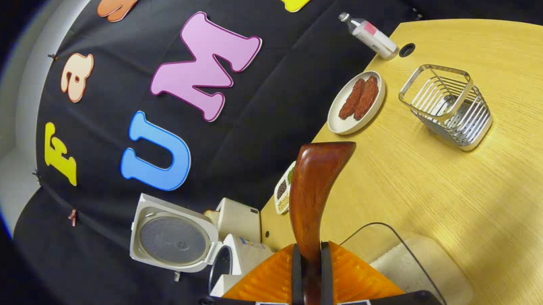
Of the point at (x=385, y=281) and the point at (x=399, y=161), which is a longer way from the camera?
The point at (x=399, y=161).
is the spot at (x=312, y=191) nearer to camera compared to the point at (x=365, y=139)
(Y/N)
Y.
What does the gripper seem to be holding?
A reddish-brown, wooden-looking utensil or handle
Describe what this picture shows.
A tilted view of a light wooden table with a wire basket, a bottle, a plate of reddish-brown food and a white appliance with its lid open, in front of a black curtain with colourful letters, while an orange gripper in the foreground appears to hold a reddish-brown utensil.
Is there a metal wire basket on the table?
Yes, there is one
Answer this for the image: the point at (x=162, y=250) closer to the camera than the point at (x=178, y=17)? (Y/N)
Y.
